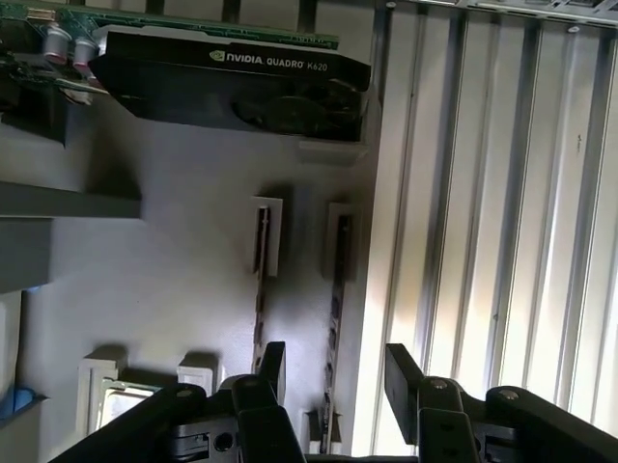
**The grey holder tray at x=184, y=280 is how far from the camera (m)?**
0.192 m

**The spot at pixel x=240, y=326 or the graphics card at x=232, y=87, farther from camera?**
the spot at pixel x=240, y=326

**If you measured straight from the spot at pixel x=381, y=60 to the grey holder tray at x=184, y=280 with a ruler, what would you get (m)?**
0.150 m

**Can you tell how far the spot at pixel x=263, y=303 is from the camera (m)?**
0.190 m

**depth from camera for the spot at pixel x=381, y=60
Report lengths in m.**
0.194 m

